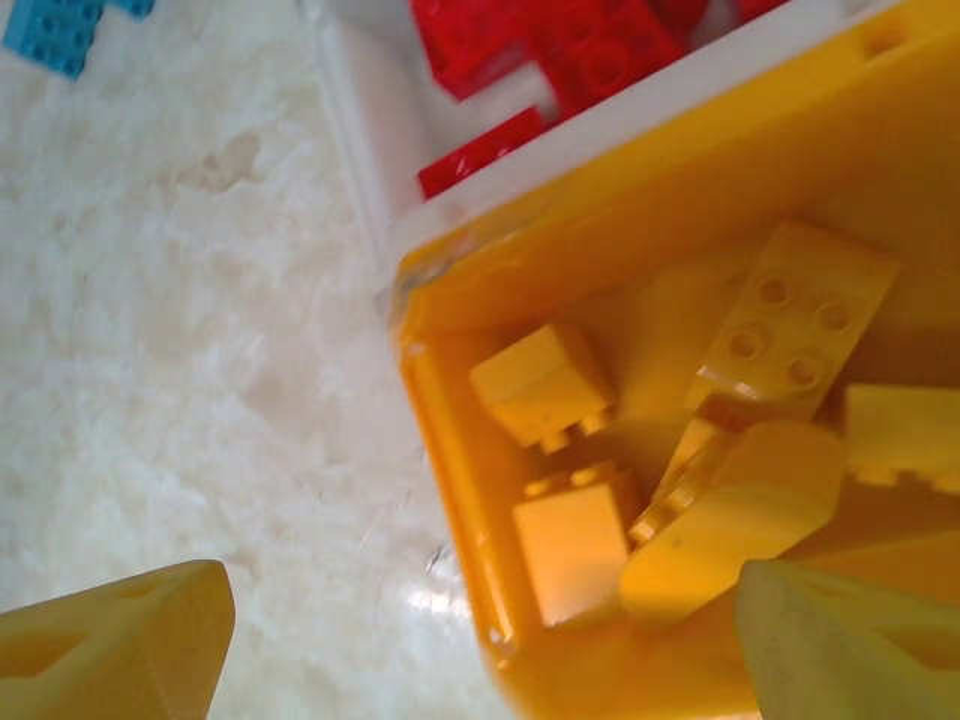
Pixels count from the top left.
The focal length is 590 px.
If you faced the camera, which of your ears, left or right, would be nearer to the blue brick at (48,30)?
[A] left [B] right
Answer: B
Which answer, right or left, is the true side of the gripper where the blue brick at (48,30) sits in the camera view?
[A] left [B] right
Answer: A
